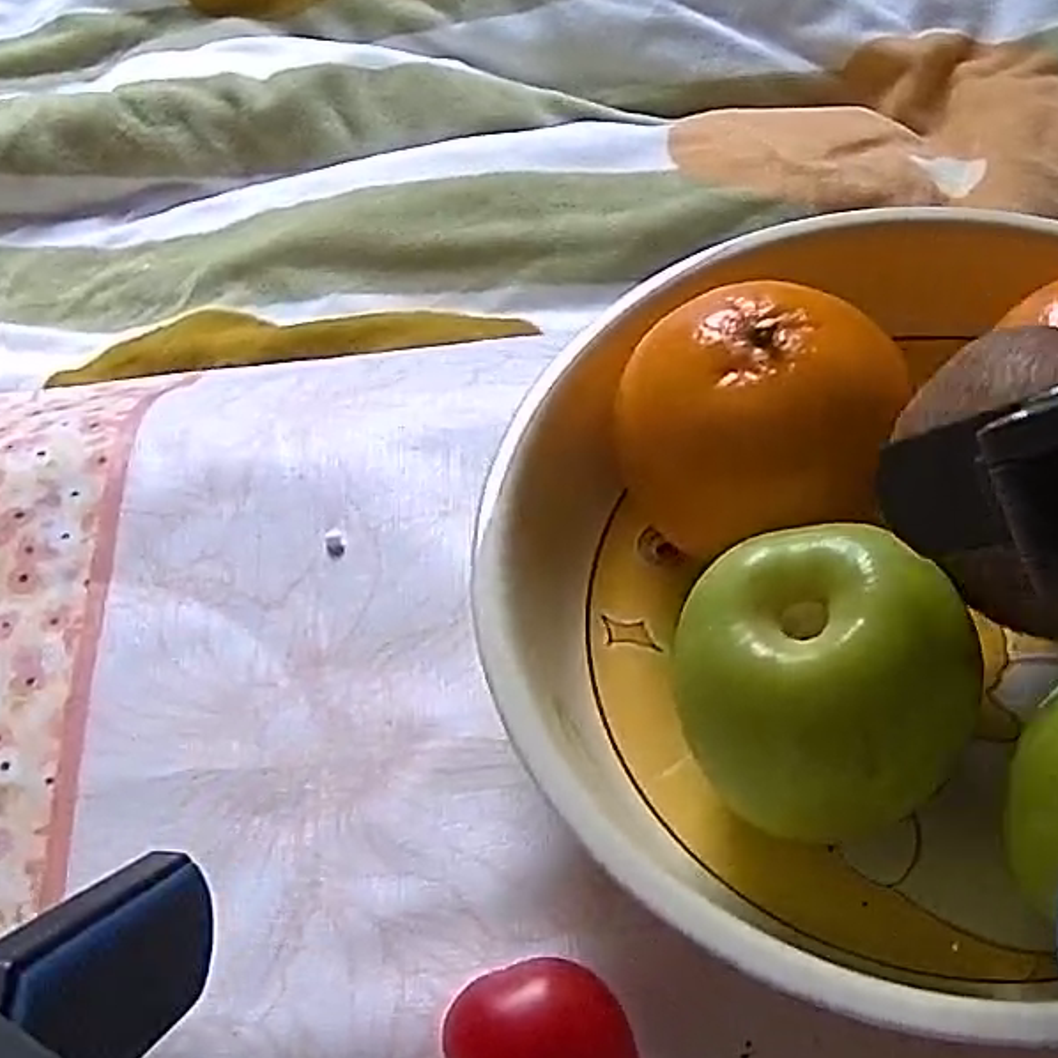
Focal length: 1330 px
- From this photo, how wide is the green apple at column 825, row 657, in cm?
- About 5.2cm, judging by the image.
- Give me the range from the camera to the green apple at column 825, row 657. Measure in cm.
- Depth: 21.0cm.
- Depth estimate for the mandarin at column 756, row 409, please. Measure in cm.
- About 24.7cm from the camera.
